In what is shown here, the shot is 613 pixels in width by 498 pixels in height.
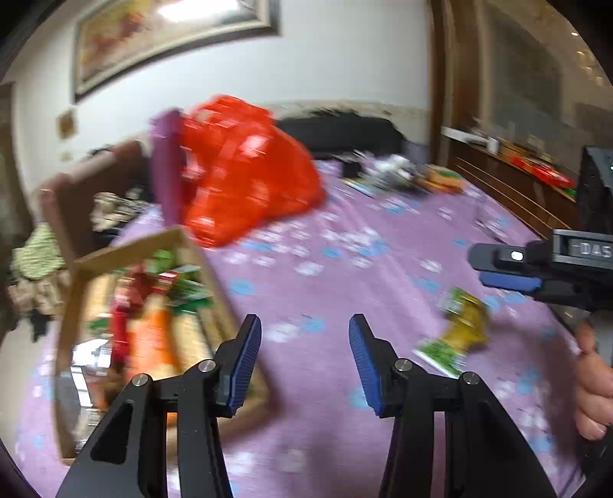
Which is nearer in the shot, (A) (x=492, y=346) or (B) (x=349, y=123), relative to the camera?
(A) (x=492, y=346)

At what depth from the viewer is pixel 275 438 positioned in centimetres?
13.6

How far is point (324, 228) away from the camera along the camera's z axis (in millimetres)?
370

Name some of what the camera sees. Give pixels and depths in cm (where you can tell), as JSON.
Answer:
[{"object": "purple board", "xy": [167, 169], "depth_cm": 34.3}, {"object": "cardboard box", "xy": [77, 268]}, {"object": "red plastic bag", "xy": [245, 169], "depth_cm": 32.6}, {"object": "dark sofa", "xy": [345, 134], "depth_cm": 142.4}, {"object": "yellow-and-green snack packet", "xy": [458, 331], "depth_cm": 17.9}]

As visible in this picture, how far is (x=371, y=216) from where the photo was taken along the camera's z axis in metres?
0.403

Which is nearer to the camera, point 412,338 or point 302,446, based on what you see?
point 302,446

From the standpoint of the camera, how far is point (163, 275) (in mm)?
226

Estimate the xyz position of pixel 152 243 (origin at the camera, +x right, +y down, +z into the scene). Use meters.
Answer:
(-0.237, -0.022, 0.308)

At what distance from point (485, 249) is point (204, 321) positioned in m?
0.240

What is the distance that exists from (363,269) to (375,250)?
0.045m

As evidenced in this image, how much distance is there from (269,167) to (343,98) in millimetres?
1541

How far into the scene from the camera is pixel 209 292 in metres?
0.234

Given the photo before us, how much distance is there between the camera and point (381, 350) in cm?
8.4

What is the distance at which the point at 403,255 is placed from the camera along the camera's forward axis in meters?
0.316

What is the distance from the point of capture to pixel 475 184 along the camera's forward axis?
1.031 m

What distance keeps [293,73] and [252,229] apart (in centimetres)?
156.4

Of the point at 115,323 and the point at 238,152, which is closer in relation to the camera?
the point at 115,323

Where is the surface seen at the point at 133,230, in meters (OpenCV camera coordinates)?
(-0.364, -0.058, 0.398)
